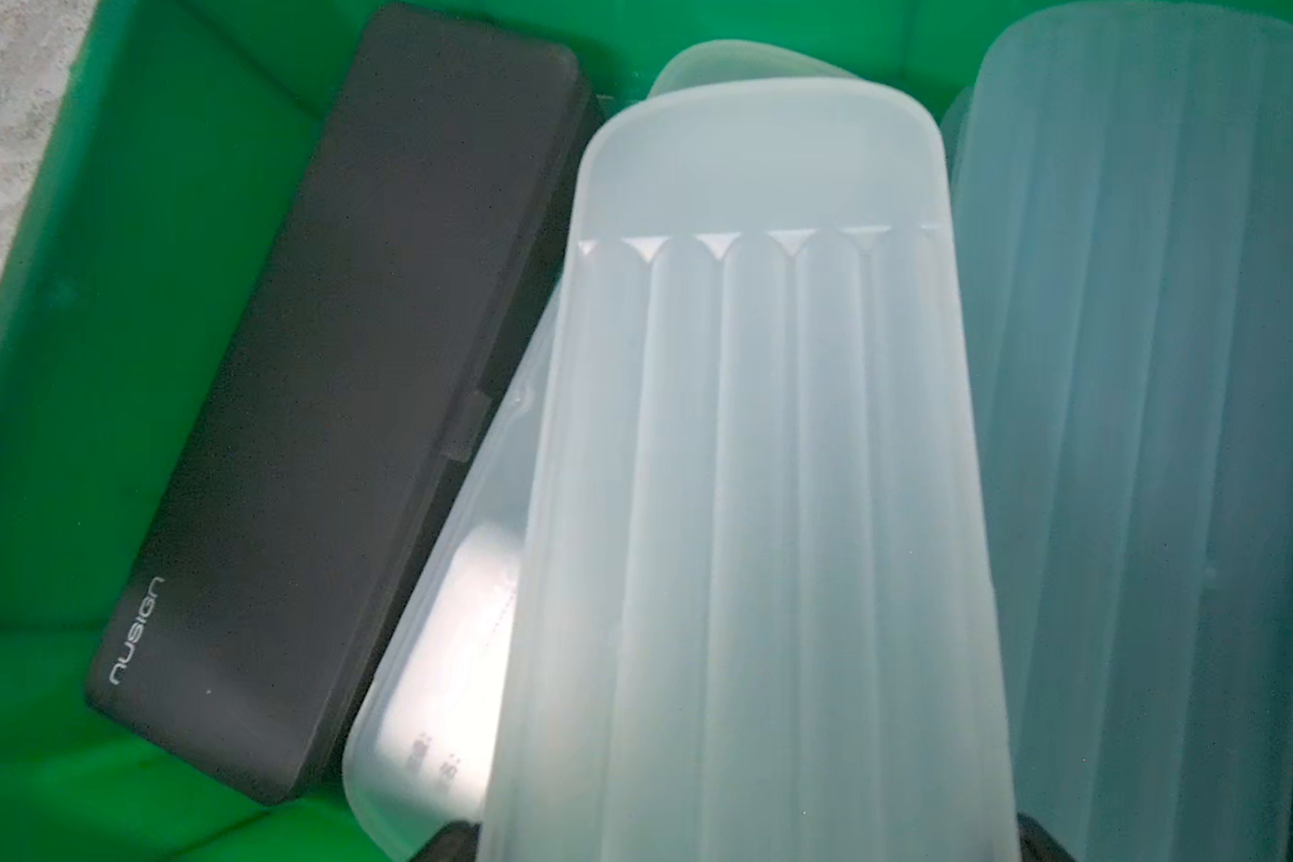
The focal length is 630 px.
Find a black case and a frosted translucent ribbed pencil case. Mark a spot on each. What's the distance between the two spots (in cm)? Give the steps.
Black case: at (416, 253), depth ≈ 17.2 cm
Frosted translucent ribbed pencil case: at (1154, 156), depth ≈ 13.2 cm
Offset in the image plane ≈ 17.4 cm
Depth offset = 17.2 - 13.2 = 4.0 cm
Straight-line distance = √(offset in the image plane² + depth offset²) = √(17.4² + 4.0²) = 17.9 cm
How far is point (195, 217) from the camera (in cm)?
17.0
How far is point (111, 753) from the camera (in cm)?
16.5
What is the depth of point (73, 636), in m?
0.162
